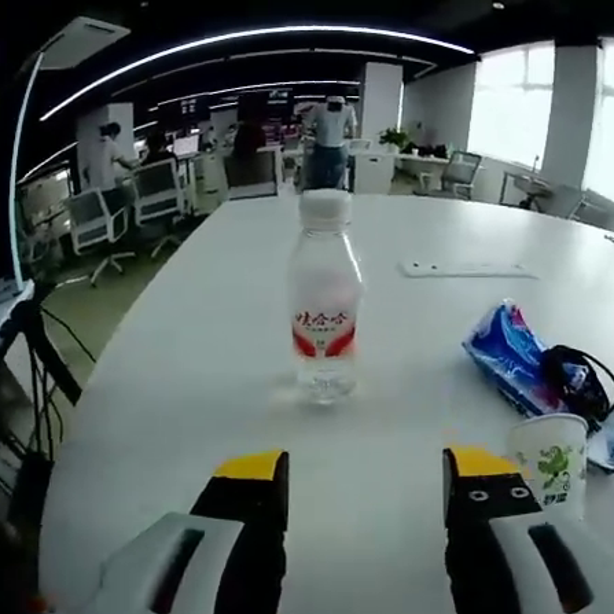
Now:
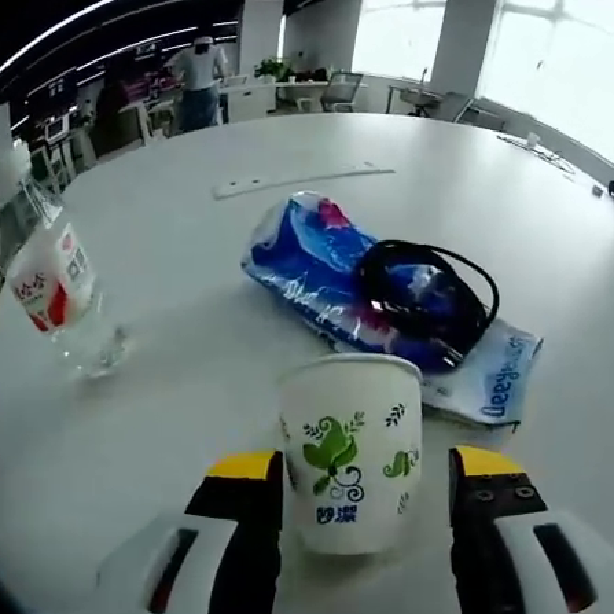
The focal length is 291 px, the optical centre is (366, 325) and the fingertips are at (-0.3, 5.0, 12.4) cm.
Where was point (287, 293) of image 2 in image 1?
[496, 371]
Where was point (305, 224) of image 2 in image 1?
[507, 323]
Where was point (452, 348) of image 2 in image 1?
[597, 421]
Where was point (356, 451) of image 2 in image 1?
[568, 464]
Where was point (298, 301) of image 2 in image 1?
[502, 378]
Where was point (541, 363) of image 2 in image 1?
out of view
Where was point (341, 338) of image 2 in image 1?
[529, 408]
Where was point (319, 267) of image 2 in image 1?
[516, 356]
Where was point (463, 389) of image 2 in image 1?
[595, 448]
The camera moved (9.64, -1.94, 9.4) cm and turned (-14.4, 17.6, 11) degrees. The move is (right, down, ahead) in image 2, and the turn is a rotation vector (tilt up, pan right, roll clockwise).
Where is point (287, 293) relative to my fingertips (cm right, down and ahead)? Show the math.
In image 1: (496, 371)
Lens distortion: too large to triangulate
Depth by eye ≈ 19.5 cm
Right of the camera = (x − centre x) × depth ÷ focal length = (287 − 366) × 19.5 ÷ 291 = -5.3 cm
Down from the camera = (y − centre y) × depth ÷ focal length = (293 − 325) × 19.5 ÷ 291 = -2.1 cm
Offset = (right, down, depth) − fingertips = (-5.3, -2.1, 19.5) − (-0.3, 5.0, 12.4) = (-5.0, -7.1, 7.1) cm
Between the fingers? no
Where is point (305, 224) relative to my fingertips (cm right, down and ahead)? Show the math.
In image 1: (507, 323)
Lens distortion: too large to triangulate
Depth by eye ≈ 21.7 cm
Right of the camera ≈ -4.8 cm
Down from the camera ≈ -8.0 cm
Offset = (right, down, depth) − fingertips = (-4.8, -8.0, 21.7) − (-0.3, 5.0, 12.4) = (-4.5, -13.0, 9.3) cm
Between the fingers? no
